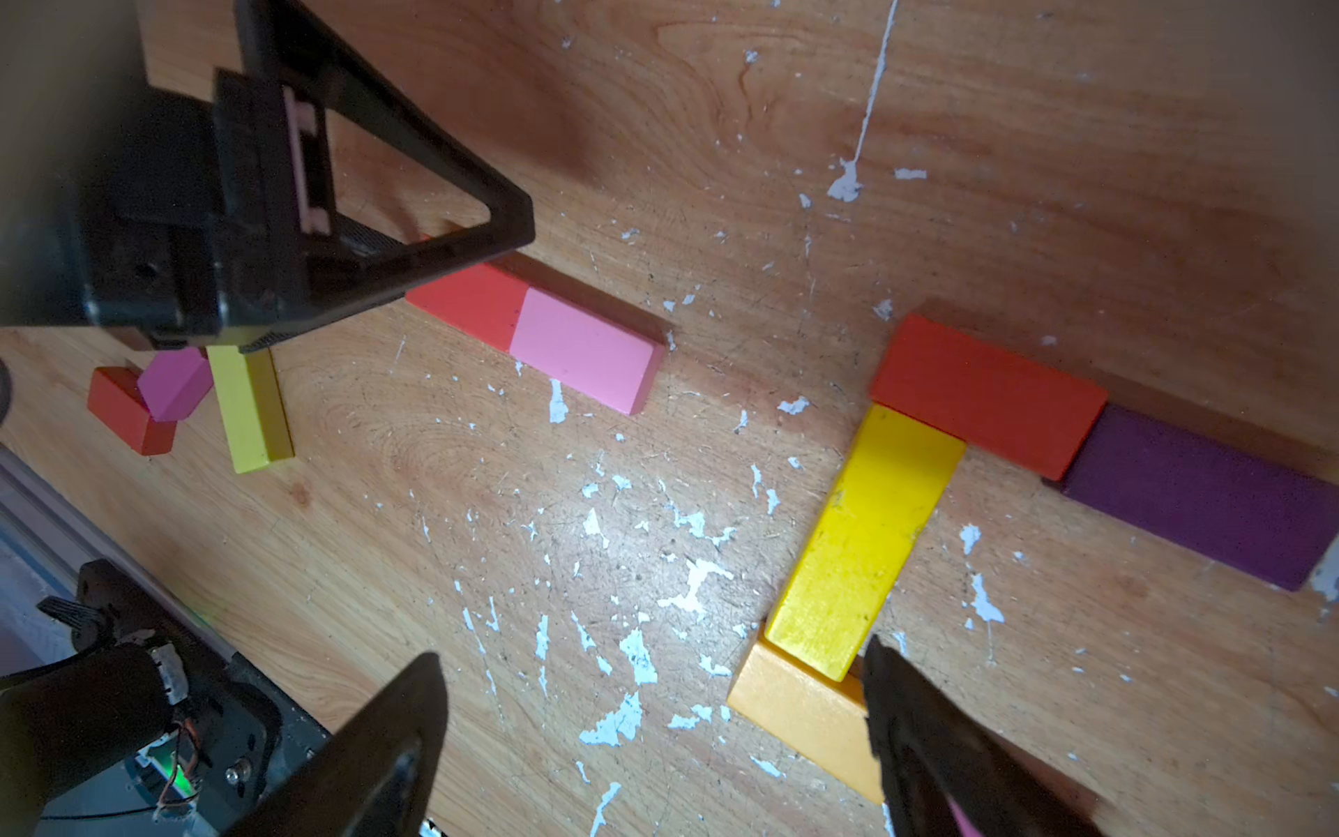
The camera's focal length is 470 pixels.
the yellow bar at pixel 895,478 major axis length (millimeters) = 89
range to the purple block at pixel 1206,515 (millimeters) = 132
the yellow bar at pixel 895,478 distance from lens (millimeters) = 157
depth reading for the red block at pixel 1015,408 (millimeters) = 145
